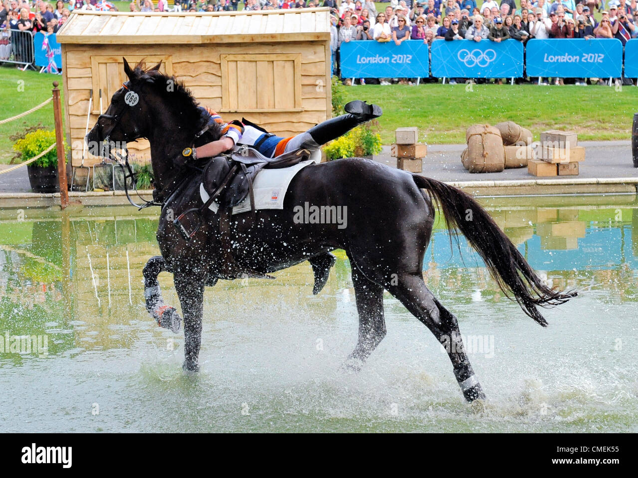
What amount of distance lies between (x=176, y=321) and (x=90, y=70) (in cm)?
877

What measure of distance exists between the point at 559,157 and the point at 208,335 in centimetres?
866

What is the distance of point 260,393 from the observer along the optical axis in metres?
5.59

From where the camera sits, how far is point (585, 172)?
45.9 ft

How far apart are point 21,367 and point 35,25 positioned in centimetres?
1957

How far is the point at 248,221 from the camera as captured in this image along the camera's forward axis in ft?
18.3

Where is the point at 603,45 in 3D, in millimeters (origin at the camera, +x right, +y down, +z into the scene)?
(7406, -5050, 20895)

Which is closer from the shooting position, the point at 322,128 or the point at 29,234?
the point at 322,128

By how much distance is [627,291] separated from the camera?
25.5 ft

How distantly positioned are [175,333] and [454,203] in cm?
232

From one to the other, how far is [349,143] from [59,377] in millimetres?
8601

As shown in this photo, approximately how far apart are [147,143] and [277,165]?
328 inches

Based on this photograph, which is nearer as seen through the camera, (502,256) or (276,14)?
(502,256)

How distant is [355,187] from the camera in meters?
5.33

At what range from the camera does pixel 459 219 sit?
5502 mm

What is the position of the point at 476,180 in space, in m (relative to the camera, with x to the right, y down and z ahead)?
(2.61, -0.97, 13.32)

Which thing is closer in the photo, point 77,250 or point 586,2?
point 77,250

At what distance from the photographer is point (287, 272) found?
29.5ft

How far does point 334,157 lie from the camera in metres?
13.6

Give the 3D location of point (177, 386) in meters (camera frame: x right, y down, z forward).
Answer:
(-1.01, 1.05, 5.71)

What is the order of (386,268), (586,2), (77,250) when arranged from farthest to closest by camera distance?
(586,2)
(77,250)
(386,268)

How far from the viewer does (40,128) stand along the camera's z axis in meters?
14.0

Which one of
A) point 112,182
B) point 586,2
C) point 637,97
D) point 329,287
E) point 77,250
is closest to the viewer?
point 329,287
